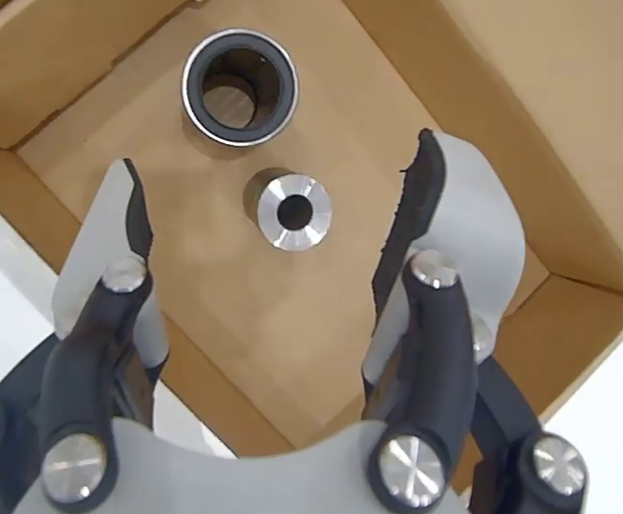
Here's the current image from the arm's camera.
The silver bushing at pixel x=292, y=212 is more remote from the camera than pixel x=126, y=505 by 16.1 centimeters.
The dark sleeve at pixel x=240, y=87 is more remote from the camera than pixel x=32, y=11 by 8.1 centimeters.
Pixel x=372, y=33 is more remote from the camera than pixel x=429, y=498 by 18.3 centimeters.
